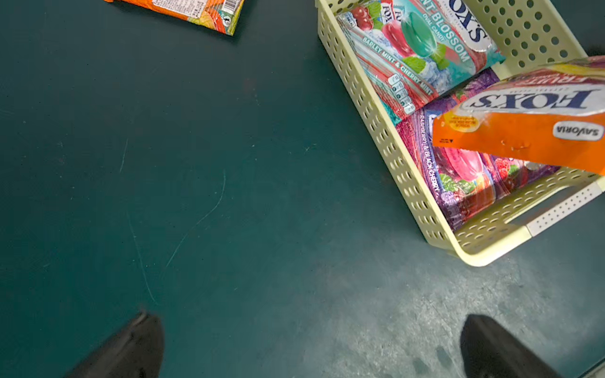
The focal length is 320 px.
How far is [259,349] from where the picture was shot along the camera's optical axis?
0.348 m

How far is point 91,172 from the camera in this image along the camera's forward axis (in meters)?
0.367

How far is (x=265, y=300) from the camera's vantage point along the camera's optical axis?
35.3 centimetres

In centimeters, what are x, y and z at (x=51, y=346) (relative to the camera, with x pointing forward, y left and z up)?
(35.2, 25.6, -14.8)

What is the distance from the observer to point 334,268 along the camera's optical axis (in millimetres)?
354

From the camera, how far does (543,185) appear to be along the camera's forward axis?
1.051ft

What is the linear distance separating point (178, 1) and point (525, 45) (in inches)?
16.20

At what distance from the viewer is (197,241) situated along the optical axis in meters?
0.359

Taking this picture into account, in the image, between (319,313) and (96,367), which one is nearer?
(96,367)

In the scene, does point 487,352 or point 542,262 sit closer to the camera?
point 487,352

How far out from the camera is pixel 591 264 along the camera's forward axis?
338mm

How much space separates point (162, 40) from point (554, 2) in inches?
19.18

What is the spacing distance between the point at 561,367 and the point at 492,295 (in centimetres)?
9.2

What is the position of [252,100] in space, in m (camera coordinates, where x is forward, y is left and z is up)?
(0.372, 0.059, 0.099)

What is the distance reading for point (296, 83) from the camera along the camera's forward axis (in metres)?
0.373

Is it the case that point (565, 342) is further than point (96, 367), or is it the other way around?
point (565, 342)

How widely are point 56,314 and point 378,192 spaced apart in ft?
1.182

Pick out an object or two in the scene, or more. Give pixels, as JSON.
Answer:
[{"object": "orange packet", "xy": [553, 124]}]
